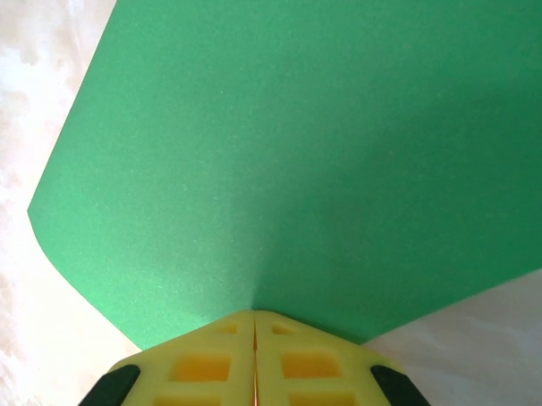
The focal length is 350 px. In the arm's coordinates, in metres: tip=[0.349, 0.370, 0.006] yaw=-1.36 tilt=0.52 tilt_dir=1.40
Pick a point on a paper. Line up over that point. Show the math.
Paper: pixel (309, 138)
Spot straight below the gripper: (258, 328)
Offset right in the picture ≈ 0.013 m
Offset up in the picture ≈ 0.051 m
Picture right, in the arm's axes = (cos(yaw), sin(yaw)) = (cos(-1.36), sin(-1.36)) = (0.209, -0.978)
Picture up, in the arm's axes = (-sin(yaw), cos(yaw)) = (0.978, 0.209)
Move = offset right × picture right + offset up × picture up = 0.013 × (0.209, -0.978) + 0.051 × (0.978, 0.209) = (0.053, -0.002) m
Target = tip + move = (0.349, 0.370) + (0.053, -0.002) = (0.402, 0.368) m
Length of the move = √(0.053² + (-0.002)²) = 0.053 m
Lined up before moving (within 0.02 m)? 0.053 ≥ 0.02, so no
